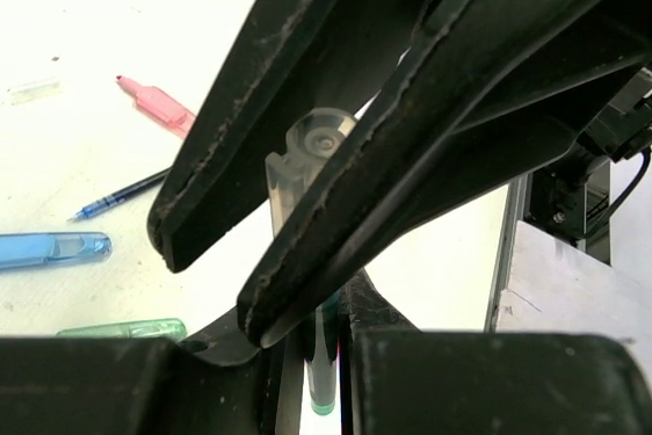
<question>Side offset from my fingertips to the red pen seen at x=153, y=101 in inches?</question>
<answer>7.0 inches left</answer>
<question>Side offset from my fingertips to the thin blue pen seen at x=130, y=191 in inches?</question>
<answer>6.9 inches left</answer>
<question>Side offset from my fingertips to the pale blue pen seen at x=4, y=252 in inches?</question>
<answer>9.4 inches left</answer>
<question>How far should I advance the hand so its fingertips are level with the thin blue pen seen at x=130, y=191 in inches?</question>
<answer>Around 6.9 inches</answer>
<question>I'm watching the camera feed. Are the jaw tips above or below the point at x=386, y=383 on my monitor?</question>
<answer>Above</answer>
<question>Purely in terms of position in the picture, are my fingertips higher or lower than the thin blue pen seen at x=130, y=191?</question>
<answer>Lower</answer>
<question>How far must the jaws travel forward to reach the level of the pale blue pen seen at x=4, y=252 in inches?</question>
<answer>Around 3.9 inches</answer>
